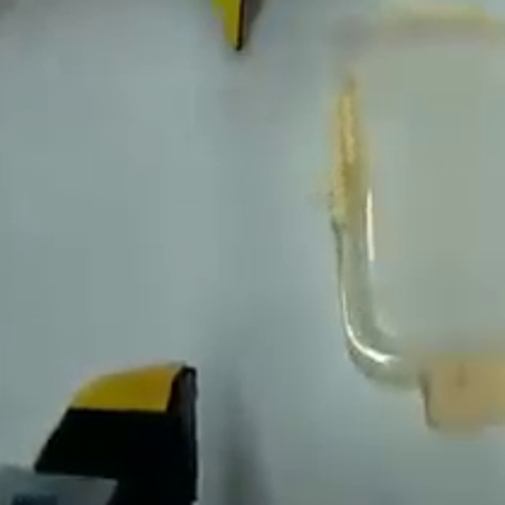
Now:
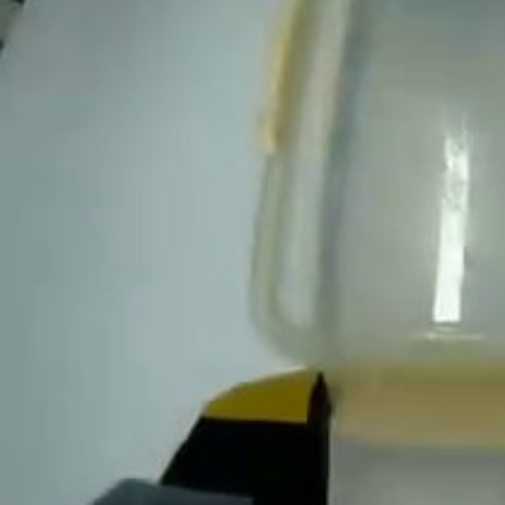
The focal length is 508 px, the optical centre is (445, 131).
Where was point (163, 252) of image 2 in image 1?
[161, 319]
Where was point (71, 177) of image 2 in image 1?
[35, 246]
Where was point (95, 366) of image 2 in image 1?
hidden
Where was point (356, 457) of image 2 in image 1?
out of view
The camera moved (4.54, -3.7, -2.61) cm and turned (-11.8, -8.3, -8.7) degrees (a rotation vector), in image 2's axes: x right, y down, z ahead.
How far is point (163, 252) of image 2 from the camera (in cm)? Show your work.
Same point in image 1: (161, 319)
Lens distortion: too large to triangulate
Depth by eye ≈ 20.8 cm
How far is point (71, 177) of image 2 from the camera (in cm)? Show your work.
Same point in image 1: (35, 246)
Lens distortion: too large to triangulate
Depth by eye ≈ 21.8 cm
